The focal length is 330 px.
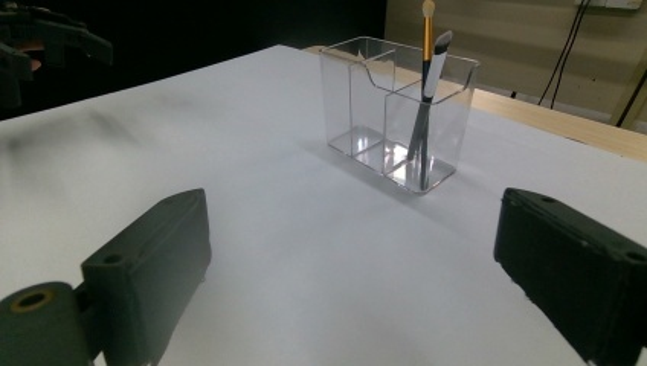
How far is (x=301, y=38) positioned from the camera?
1145mm

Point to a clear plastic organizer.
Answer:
(397, 113)

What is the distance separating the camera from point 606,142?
36.2 cm

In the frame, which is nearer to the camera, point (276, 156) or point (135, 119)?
point (276, 156)

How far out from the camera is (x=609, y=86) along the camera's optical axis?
45.41 inches

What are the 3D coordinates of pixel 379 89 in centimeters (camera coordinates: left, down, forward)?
(-4.4, -7.4, 26.2)

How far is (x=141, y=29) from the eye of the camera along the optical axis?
32.73 inches

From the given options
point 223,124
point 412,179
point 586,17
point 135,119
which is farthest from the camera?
point 586,17

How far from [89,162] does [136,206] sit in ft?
0.402

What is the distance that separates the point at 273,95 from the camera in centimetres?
47.9

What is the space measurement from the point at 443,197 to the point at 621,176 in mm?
160

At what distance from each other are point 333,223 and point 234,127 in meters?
0.213

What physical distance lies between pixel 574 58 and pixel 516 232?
4.780 feet

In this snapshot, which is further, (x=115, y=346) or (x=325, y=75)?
(x=325, y=75)

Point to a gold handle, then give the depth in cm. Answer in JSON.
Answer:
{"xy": [426, 35], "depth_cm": 27.2}

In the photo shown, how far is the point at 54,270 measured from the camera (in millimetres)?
247

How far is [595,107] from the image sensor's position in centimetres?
121.2

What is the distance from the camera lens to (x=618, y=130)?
38.1 cm

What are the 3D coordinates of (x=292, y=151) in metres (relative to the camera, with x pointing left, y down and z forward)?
(0.033, -0.033, 0.357)
